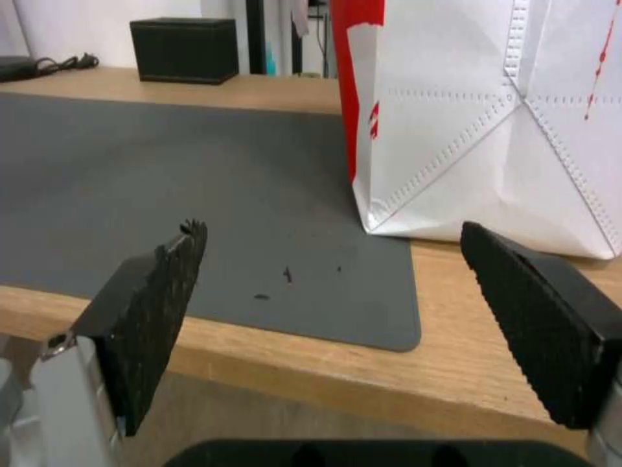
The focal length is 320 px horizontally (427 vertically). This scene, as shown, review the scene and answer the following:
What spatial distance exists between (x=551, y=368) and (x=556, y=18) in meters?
0.193

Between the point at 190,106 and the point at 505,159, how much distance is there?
51.0 cm

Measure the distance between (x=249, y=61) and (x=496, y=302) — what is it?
3.027ft

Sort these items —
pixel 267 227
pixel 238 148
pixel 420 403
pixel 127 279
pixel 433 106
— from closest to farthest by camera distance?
pixel 127 279, pixel 420 403, pixel 433 106, pixel 267 227, pixel 238 148

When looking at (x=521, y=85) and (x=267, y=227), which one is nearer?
(x=521, y=85)

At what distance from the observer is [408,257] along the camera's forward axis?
258 mm

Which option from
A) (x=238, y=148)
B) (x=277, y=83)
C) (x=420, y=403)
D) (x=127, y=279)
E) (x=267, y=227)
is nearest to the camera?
(x=127, y=279)

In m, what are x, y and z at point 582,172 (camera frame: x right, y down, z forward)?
(0.191, -0.031, 0.219)

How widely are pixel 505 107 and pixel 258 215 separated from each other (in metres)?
0.213

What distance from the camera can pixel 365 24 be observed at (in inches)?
9.40

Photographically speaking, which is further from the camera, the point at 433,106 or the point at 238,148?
the point at 238,148

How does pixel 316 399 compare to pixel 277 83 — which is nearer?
pixel 316 399

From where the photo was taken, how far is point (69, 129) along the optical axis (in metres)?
0.474

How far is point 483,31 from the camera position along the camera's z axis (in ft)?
0.680

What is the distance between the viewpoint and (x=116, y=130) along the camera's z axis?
472 millimetres

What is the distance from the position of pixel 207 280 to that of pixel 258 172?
155mm

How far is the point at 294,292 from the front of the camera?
22.8 centimetres

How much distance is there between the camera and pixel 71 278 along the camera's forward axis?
0.240 meters

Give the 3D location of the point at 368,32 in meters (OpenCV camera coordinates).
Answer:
(0.043, -0.114, 0.237)

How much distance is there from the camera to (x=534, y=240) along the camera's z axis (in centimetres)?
24.2

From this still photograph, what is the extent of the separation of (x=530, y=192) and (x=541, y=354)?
0.598 ft

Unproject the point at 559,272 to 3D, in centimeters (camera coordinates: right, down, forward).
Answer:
(6.9, 0.9, 8.7)

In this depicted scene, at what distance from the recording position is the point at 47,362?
63 millimetres
